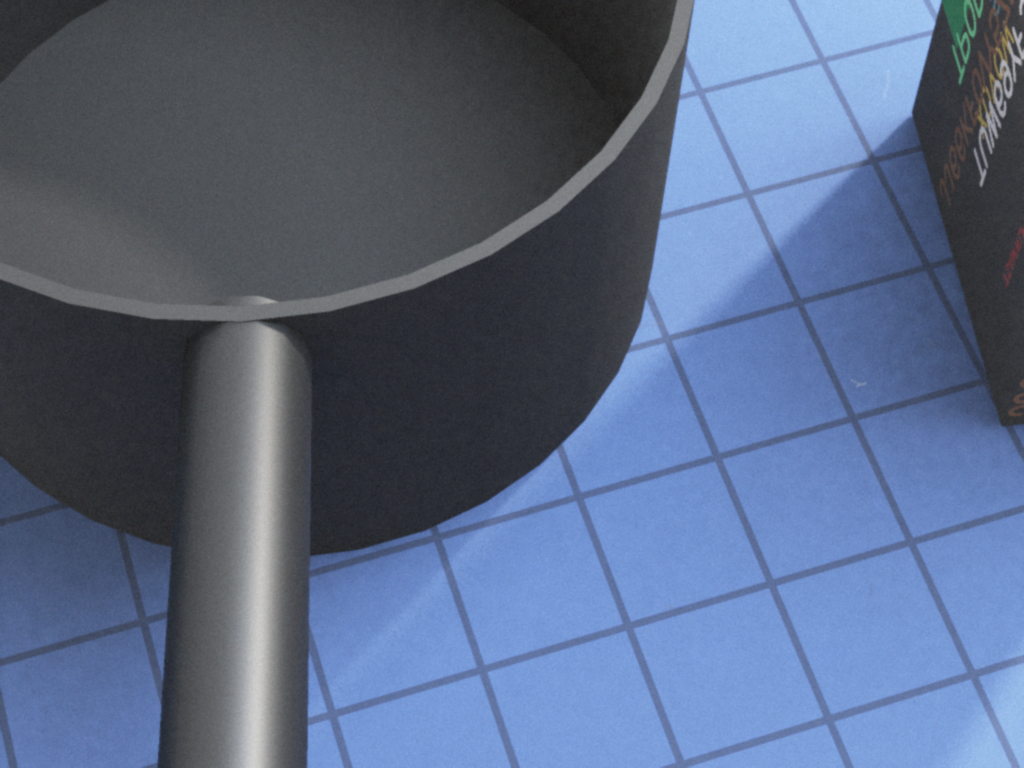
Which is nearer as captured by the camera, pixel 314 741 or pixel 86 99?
pixel 314 741

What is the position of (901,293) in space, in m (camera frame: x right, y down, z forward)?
(0.087, -0.020, 0.474)

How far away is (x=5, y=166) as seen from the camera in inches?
19.13

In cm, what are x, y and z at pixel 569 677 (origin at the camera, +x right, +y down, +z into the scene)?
(1.2, 5.9, 42.7)

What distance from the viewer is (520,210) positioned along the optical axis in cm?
48.0

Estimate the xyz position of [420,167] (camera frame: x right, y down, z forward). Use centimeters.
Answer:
(-2.1, -4.9, 48.6)

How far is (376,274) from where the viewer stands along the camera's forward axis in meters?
0.47

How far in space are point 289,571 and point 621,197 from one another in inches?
4.13

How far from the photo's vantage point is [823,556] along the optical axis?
441 mm

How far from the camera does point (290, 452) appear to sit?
0.34 m

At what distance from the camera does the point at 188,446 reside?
344mm

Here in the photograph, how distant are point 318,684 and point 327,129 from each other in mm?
136

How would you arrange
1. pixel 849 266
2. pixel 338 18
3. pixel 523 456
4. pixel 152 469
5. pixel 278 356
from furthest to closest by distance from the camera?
pixel 338 18 → pixel 849 266 → pixel 523 456 → pixel 152 469 → pixel 278 356

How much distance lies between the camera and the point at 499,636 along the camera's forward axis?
1.415ft

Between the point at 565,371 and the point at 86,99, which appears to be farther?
the point at 86,99

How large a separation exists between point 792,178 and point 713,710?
133mm

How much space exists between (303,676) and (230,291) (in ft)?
0.54

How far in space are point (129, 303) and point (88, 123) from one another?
14.5cm

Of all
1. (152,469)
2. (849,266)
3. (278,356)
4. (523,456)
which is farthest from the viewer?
(849,266)

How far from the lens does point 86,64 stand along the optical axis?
501 mm

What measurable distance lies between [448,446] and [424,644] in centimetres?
4.3

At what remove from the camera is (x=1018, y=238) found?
1.411 feet
